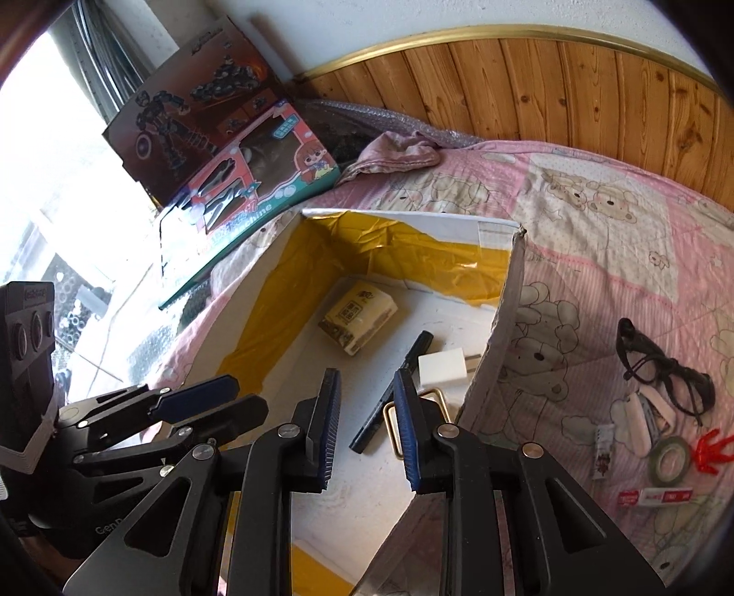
If I drew a straight line from the white charger plug at column 443, row 367 to the tissue pack at column 358, row 317, how long would it be?
10.6 cm
How wide is the tissue pack at column 358, row 317 where the fingers would close on it?
7.4 cm
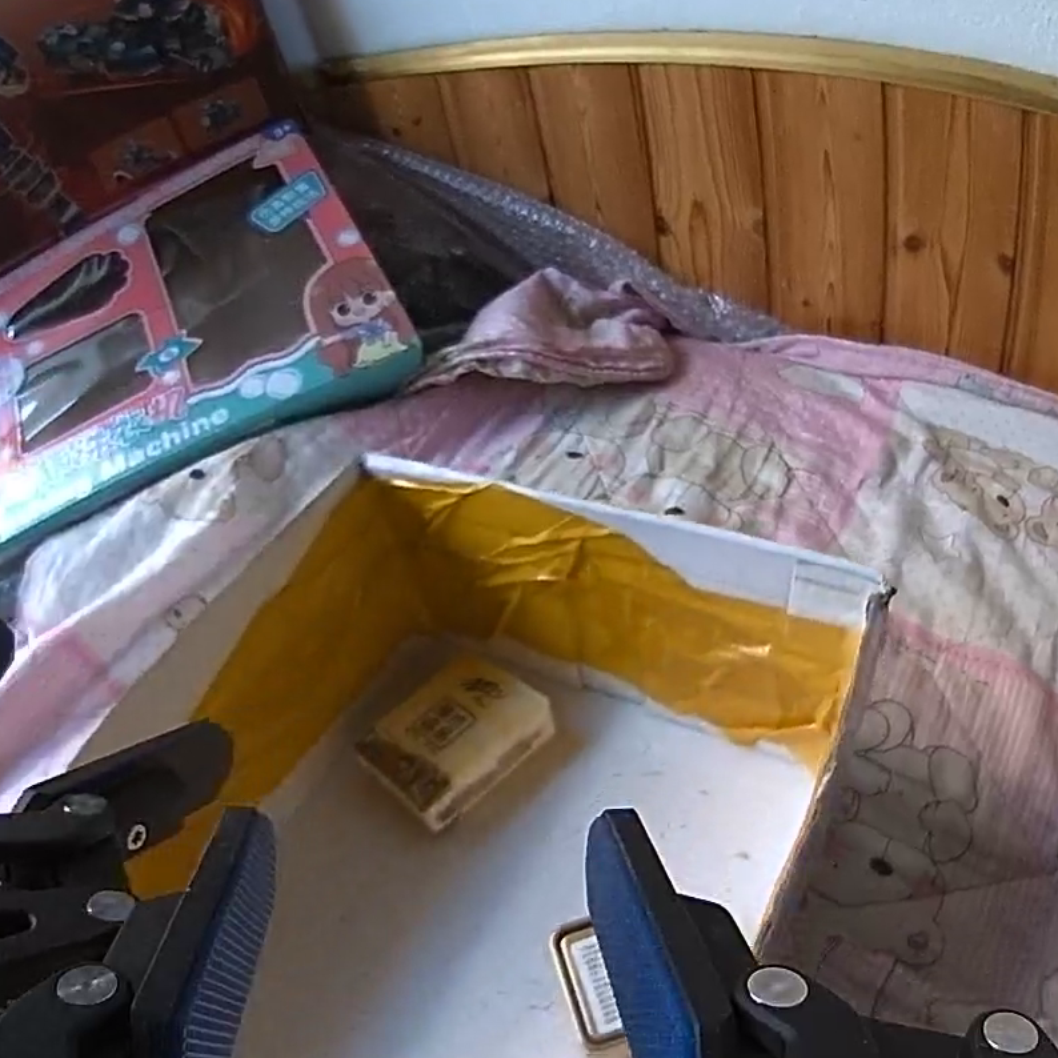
If I drew a straight line from the tissue pack at column 460, row 725 to the box at column 700, row 532, how long would it be?
14.0 cm
